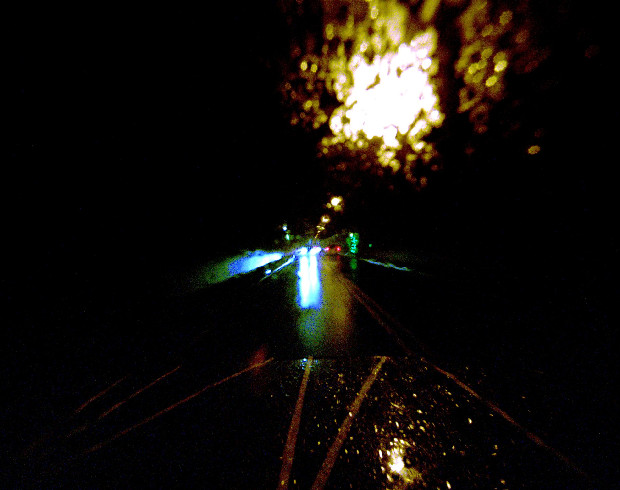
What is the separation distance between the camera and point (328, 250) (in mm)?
32510

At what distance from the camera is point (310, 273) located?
13159 millimetres

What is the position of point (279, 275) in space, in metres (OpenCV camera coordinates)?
(-1.82, 1.65, 12.57)

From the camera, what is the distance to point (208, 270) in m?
7.81

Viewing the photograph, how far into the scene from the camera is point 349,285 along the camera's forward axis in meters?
9.07

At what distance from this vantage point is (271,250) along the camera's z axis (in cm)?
2058

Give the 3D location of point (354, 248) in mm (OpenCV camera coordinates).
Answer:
(6855, 166, 34347)

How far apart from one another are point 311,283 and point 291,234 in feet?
100

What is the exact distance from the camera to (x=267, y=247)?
59.7 feet

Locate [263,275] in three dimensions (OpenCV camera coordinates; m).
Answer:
(-2.60, 1.51, 11.77)

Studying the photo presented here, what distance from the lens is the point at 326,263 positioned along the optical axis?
20.7 meters

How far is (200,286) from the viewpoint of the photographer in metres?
6.99

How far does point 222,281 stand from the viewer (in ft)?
28.5

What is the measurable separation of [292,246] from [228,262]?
33.0m
